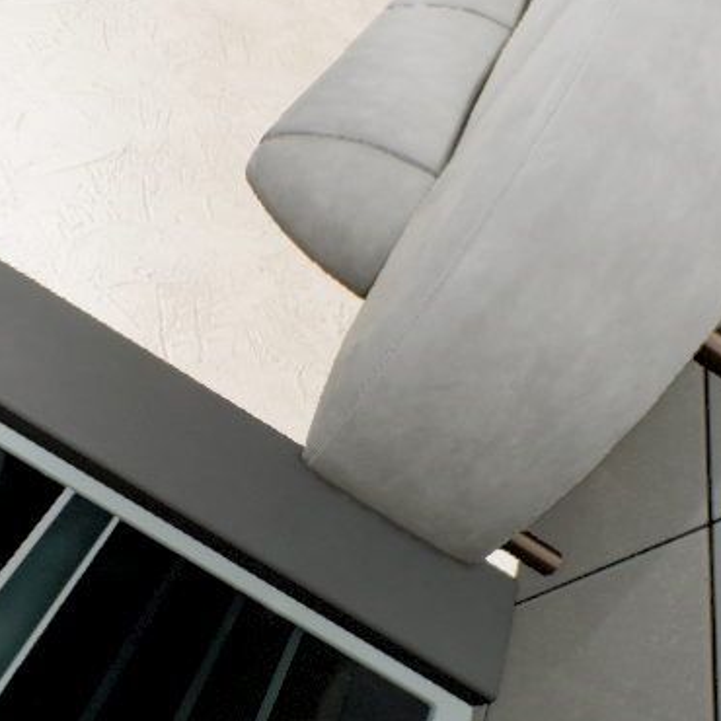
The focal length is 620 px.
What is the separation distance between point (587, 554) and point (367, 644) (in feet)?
1.58

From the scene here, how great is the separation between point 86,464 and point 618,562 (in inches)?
40.7

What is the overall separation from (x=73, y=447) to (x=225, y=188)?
98 centimetres

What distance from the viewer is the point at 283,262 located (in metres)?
1.77

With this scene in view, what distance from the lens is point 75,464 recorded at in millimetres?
1167

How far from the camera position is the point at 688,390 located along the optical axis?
139 centimetres

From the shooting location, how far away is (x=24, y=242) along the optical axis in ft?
4.56

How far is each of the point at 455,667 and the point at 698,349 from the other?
0.74m

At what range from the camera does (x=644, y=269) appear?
3.65 ft

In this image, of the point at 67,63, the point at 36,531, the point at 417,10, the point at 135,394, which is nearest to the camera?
the point at 36,531

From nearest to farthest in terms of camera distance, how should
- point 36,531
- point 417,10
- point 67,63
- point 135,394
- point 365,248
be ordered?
point 36,531 < point 135,394 < point 365,248 < point 67,63 < point 417,10

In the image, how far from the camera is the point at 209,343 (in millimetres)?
1472

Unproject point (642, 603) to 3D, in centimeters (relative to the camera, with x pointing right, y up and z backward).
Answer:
(47, -42, -109)

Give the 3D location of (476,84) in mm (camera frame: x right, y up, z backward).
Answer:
(341, 852, -2229)

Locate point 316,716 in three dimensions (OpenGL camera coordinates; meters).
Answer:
(-0.08, -0.70, -1.13)

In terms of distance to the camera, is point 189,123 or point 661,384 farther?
point 189,123

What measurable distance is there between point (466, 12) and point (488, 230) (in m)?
1.88

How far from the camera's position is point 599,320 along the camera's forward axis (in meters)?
1.11

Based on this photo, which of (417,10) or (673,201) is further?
(417,10)

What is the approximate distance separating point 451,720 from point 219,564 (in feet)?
1.90

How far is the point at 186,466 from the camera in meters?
1.21

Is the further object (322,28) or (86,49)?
(322,28)

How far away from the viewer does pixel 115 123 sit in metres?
1.79
